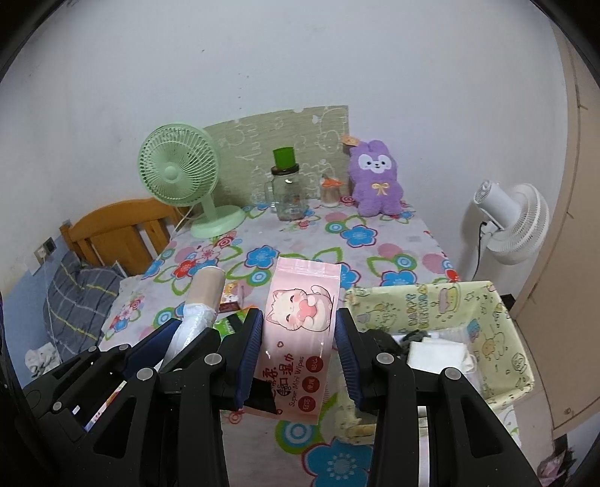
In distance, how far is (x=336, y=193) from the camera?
2.036 feet

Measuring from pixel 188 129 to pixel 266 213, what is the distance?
33.8 cm

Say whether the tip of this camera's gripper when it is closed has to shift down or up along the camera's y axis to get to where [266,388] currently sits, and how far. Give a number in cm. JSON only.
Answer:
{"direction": "down", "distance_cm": 3.2}

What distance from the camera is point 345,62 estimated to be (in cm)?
45.4

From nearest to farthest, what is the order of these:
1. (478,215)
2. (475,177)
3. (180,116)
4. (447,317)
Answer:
(447,317), (180,116), (475,177), (478,215)

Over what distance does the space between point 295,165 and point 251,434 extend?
551 millimetres

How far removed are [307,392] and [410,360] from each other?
0.151 m

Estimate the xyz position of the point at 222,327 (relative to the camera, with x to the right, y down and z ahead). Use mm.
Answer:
(-113, 105, 320)

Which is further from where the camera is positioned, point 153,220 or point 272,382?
point 153,220

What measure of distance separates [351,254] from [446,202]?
504mm

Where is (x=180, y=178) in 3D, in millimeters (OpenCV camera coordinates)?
(-266, -179, 455)

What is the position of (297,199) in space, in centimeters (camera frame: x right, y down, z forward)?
(0.0, -14.6, 57.5)

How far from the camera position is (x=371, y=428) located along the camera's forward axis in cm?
12.9

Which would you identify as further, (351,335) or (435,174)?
(435,174)

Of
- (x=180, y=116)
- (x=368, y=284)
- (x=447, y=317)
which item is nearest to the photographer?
(x=447, y=317)

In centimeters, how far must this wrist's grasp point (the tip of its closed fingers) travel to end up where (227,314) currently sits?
27.6

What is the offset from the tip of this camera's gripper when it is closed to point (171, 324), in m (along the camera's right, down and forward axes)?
(-0.085, 0.008, 0.002)

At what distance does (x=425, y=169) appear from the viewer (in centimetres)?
62.0

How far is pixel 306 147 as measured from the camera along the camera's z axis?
2.038 feet

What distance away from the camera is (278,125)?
0.584m

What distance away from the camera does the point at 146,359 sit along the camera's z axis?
0.106m

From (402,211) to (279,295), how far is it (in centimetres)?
55.7

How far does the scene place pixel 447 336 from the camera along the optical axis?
0.255 metres

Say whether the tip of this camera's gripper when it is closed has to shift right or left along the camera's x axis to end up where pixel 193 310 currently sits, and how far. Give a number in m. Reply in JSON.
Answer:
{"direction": "left", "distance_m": 0.069}

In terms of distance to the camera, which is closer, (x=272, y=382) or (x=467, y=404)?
(x=467, y=404)

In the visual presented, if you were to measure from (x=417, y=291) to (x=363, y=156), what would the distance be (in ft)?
1.471

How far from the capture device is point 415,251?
0.435 metres
